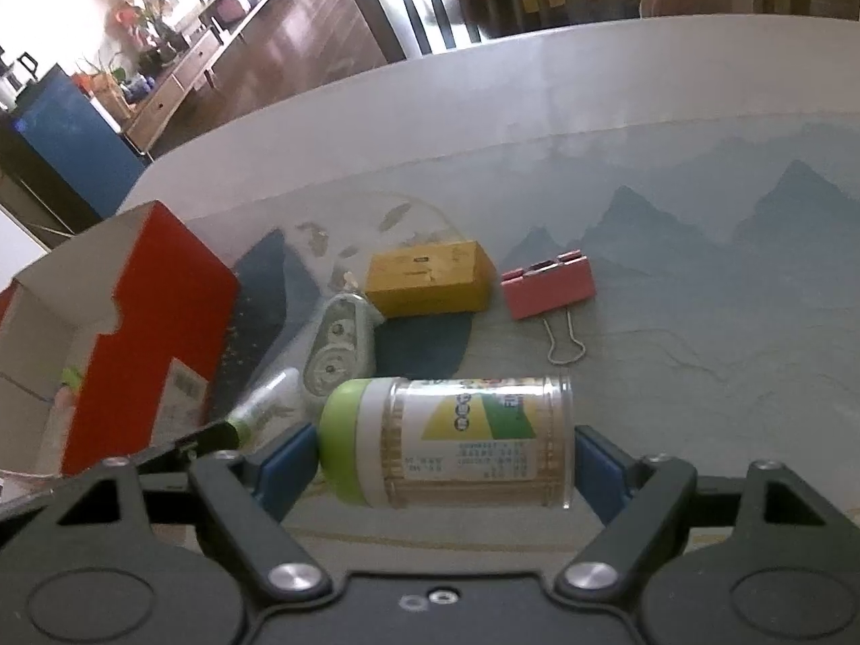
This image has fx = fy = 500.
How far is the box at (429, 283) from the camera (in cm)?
30.1
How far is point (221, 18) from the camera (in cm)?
292.9
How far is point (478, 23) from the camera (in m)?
2.070
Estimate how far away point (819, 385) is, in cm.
20.8
